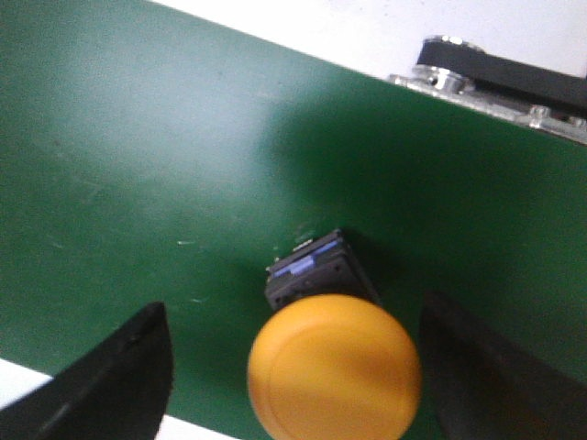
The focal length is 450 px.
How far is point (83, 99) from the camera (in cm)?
16.6
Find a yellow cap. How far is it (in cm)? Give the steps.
Location: (335, 375)
Endpoints: (249, 367), (419, 367)
Apparent size = 419 - 249 = 170 px
Actual size: about 4.1 cm
Depth = focal length * actual size / apparent size = 450 * 4.1 / 170 = 10.9 cm
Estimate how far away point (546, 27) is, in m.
0.220
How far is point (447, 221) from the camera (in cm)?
16.6
